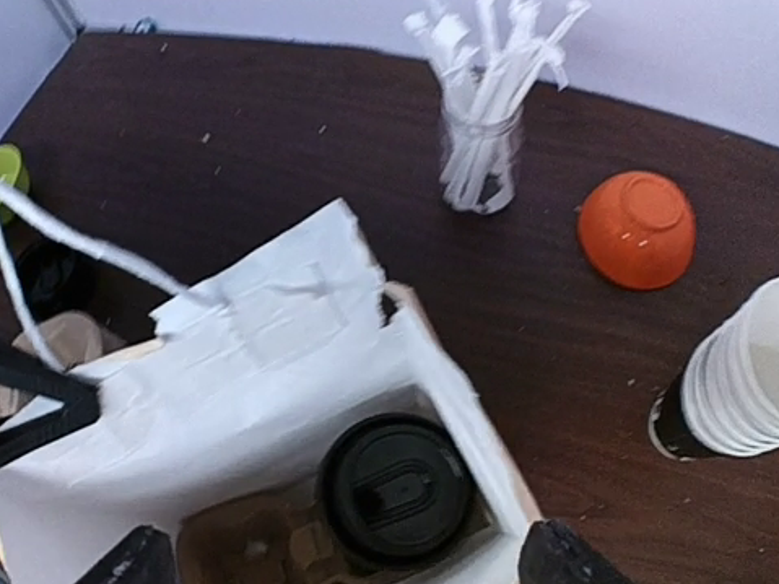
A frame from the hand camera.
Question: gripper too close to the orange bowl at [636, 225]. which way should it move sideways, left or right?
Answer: left

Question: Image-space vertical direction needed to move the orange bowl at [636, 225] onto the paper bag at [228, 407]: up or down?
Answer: down

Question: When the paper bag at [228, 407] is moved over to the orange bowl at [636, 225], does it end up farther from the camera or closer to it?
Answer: farther

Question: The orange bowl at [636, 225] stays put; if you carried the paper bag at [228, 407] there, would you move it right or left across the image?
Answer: right

